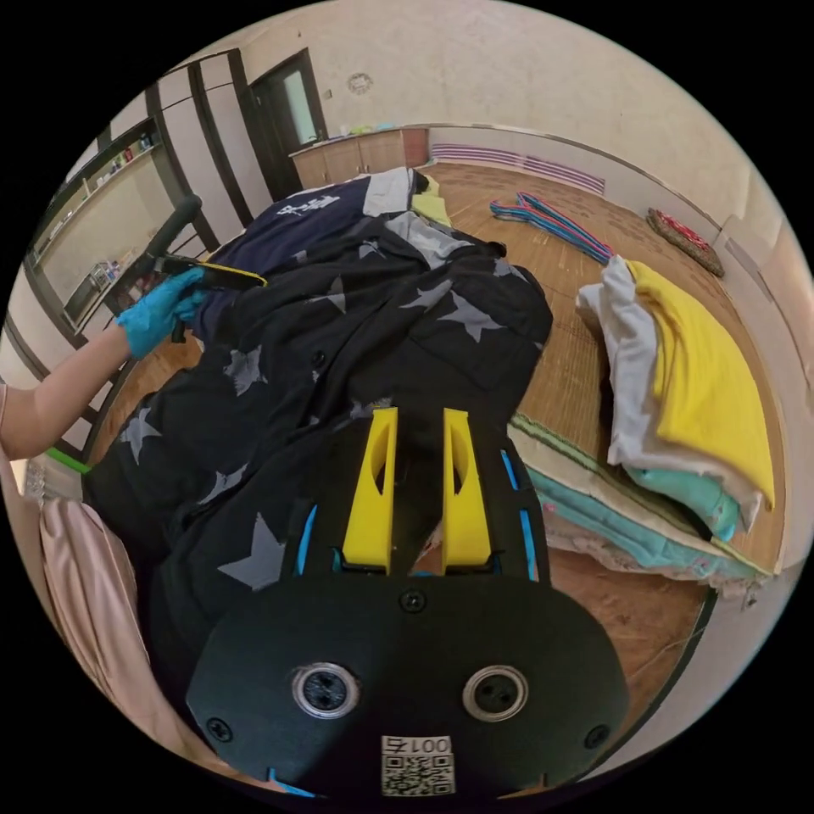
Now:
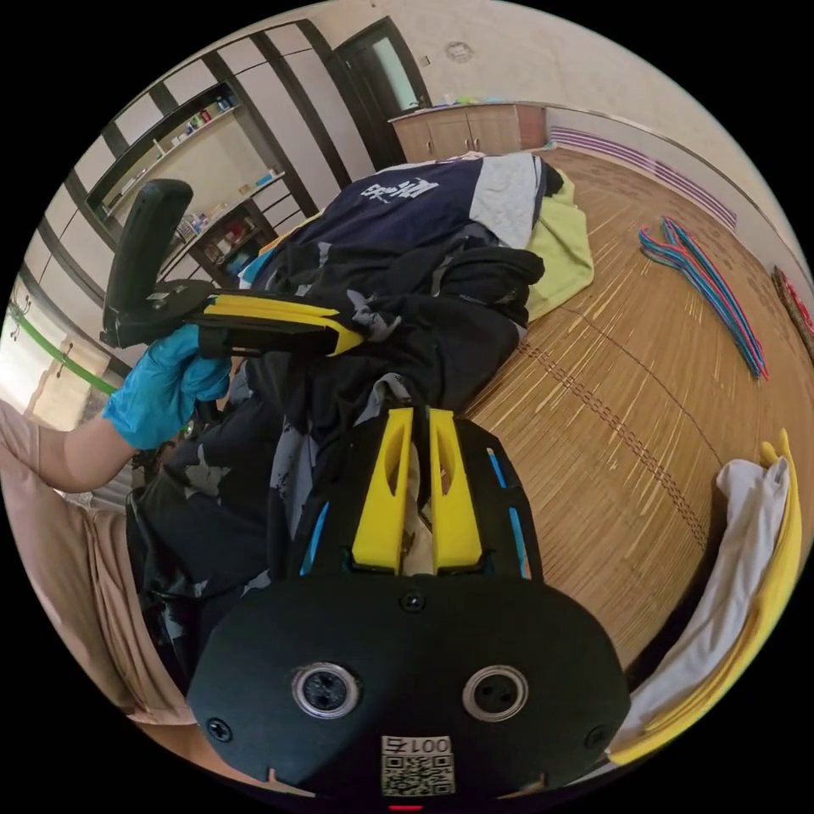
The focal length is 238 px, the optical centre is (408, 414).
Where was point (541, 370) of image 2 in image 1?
hidden
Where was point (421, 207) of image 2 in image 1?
[328, 212]
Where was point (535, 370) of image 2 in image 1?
hidden
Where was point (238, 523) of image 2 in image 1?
[207, 425]
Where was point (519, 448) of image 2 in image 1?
hidden
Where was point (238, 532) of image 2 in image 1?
[207, 433]
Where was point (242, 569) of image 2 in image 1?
[210, 471]
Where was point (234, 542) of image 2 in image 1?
[202, 445]
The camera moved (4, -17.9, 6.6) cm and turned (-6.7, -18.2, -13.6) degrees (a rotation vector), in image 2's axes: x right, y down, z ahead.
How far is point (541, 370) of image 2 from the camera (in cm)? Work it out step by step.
Same point in image 1: hidden, so can't triangulate
Depth ≈ 21.1 cm
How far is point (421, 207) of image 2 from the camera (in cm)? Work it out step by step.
Same point in image 1: (328, 212)
Lens distortion: too large to triangulate
Depth ≈ 30.0 cm
